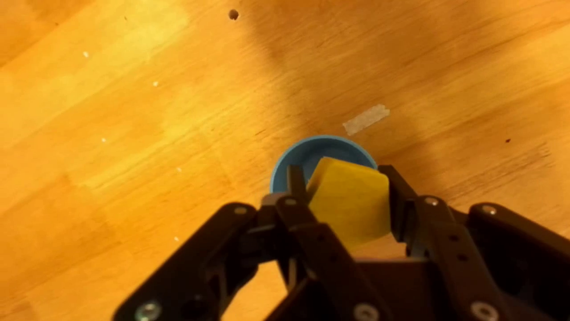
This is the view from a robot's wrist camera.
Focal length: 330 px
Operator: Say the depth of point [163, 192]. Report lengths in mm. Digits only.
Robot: 346
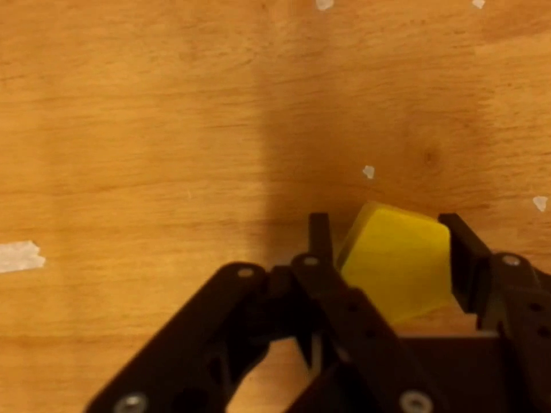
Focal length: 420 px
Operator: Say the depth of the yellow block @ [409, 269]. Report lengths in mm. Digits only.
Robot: 142
